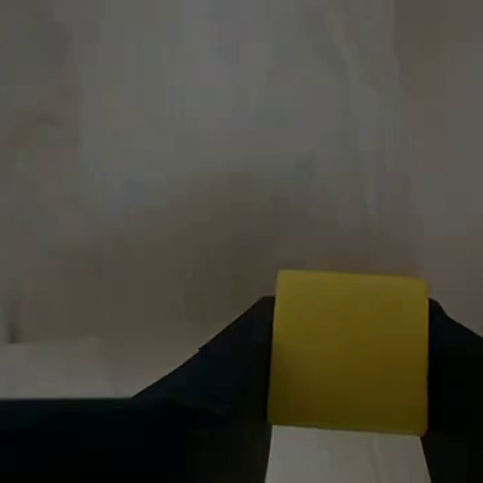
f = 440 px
the yellow block real width (centimeters): 2.9
the yellow block camera range (centimeters): 8.1
